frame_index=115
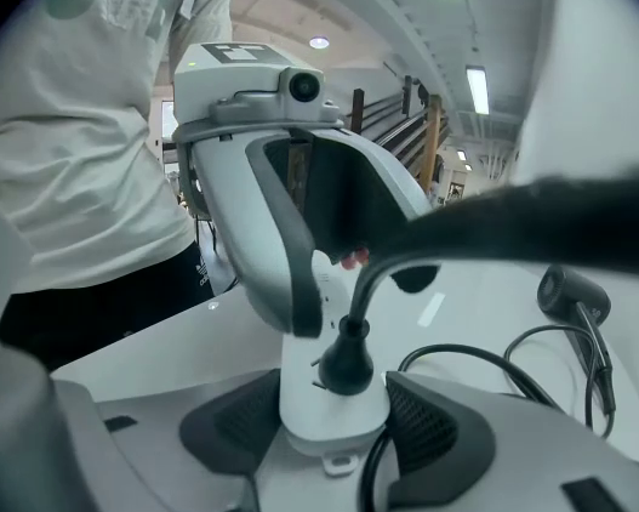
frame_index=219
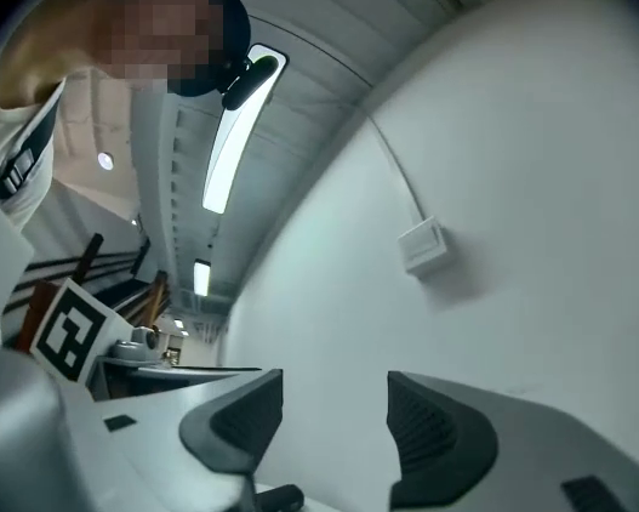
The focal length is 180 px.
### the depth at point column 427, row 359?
Its depth is about 24.8 centimetres.

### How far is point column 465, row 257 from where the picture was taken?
The depth is 25.8 centimetres.

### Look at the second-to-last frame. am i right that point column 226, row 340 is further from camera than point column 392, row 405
yes

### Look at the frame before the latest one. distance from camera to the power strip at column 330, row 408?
Its depth is about 6.2 centimetres.

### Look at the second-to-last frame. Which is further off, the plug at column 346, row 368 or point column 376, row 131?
That would be point column 376, row 131.

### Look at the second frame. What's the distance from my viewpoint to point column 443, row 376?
It's 21.3 centimetres away.

